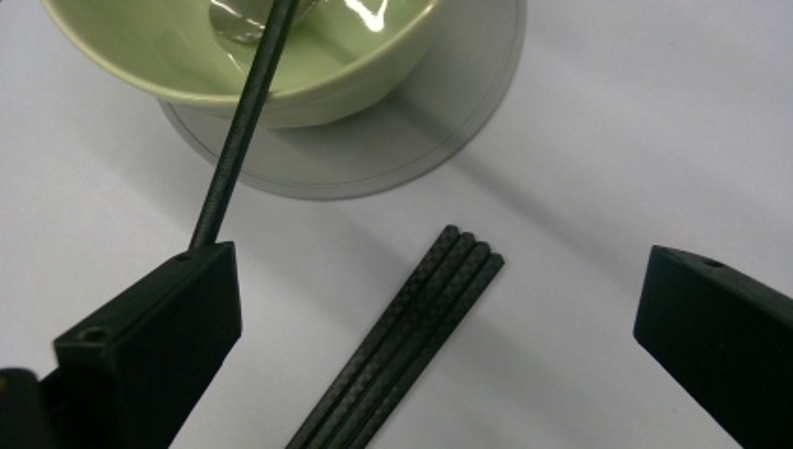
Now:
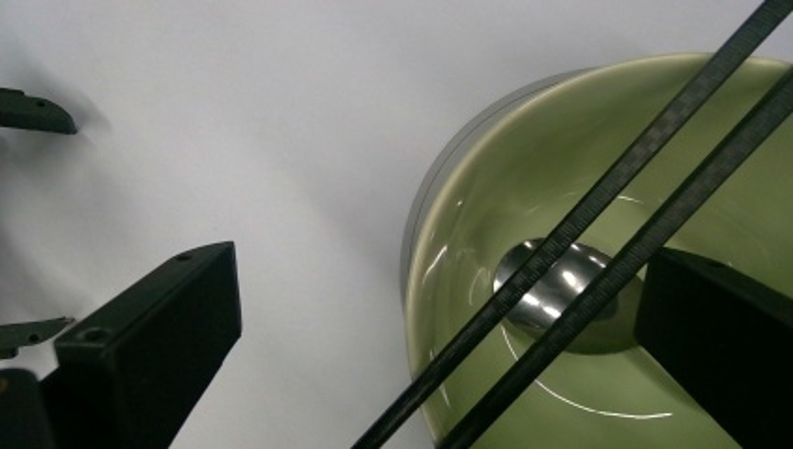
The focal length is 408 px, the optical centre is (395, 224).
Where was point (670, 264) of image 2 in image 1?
on the gripper
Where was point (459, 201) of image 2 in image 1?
moved
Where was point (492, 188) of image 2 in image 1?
out of view
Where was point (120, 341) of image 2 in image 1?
on the gripper
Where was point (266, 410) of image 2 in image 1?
[20, 193]
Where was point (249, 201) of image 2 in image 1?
out of view
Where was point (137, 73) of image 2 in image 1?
out of view
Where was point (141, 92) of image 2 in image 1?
out of view
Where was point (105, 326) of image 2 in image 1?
on the gripper
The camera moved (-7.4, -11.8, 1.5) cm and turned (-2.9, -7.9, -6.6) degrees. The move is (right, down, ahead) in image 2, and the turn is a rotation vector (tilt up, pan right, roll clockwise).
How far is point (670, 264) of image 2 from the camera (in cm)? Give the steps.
In image 1: it moves with the camera, so can't triangulate
Depth ≈ 7.9 cm
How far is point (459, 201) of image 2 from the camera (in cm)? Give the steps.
In image 1: it moved, so can't triangulate
Depth ≈ 10.3 cm
